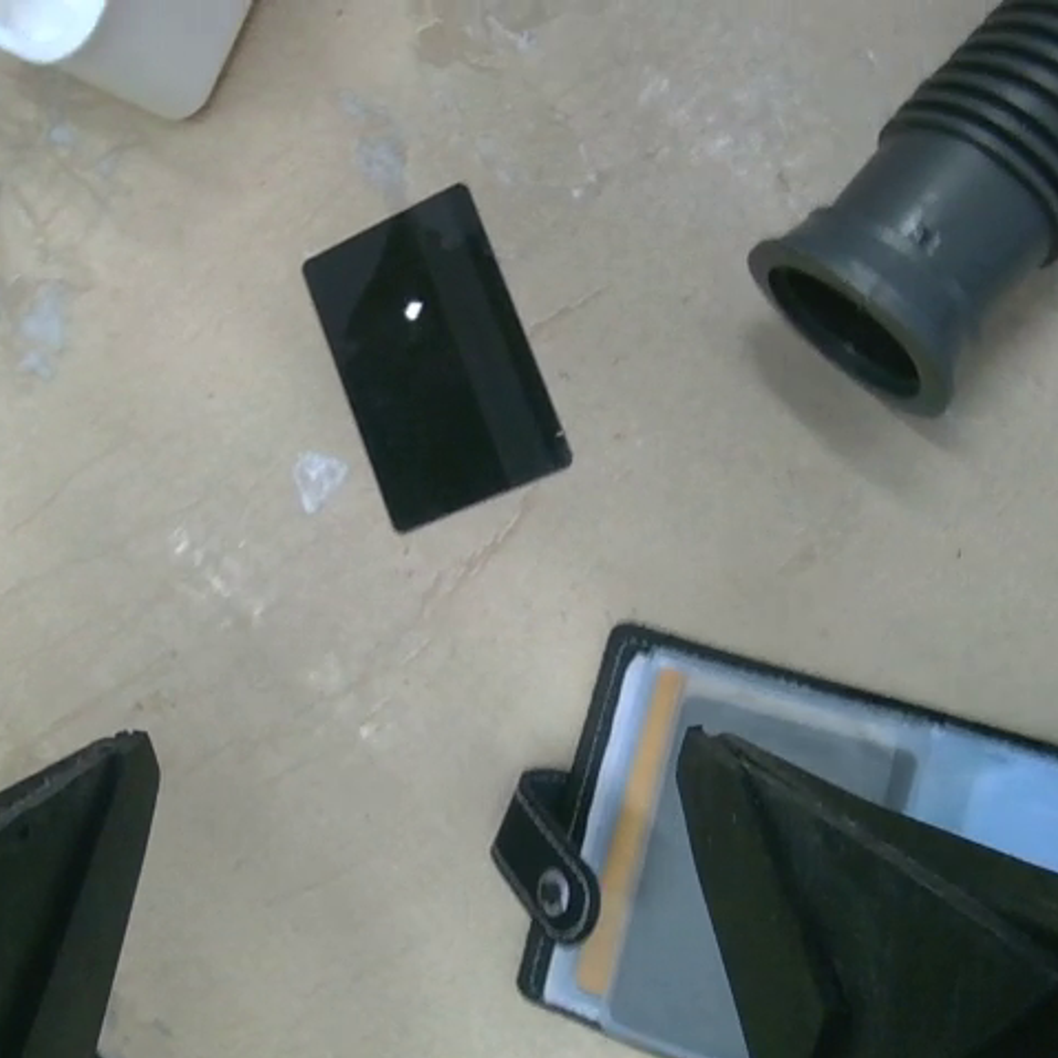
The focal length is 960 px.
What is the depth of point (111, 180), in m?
0.299
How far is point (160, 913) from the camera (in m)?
0.291
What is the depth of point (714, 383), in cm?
24.3
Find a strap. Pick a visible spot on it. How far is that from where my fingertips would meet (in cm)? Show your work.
Where the fingertips would meet: pixel (418, 713), depth ≈ 14.8 cm
Strap: pixel (533, 851), depth ≈ 22.9 cm
Forward = object depth - fingertip depth = 22.9 - 14.8 = 8.1 cm
Right of the fingertips ≈ 2.6 cm
Down from the fingertips ≈ 4.8 cm
Straight-line distance = sqrt(forward^2 + right^2 + down^2) = sqrt(8.1^2 + 2.6^2 + 4.8^2) = 9.8 cm
